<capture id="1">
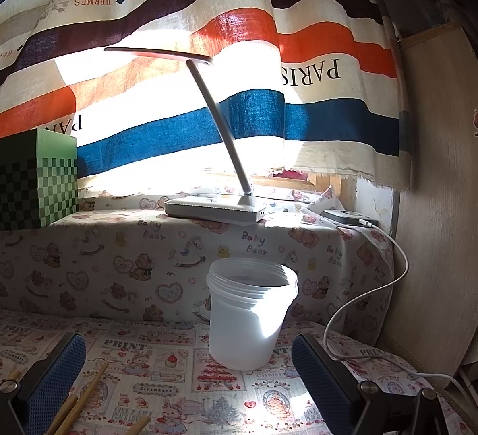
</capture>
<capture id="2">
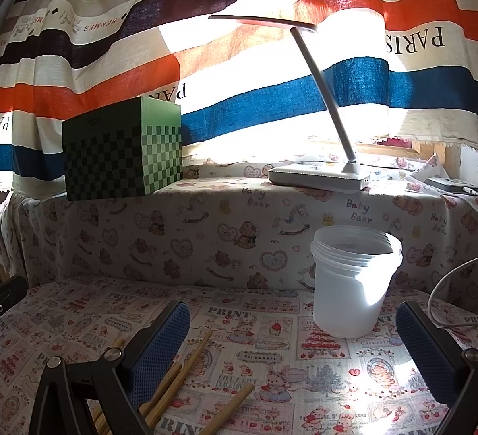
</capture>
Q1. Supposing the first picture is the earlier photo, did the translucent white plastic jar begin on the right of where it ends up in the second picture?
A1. no

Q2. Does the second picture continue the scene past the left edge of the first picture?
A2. yes

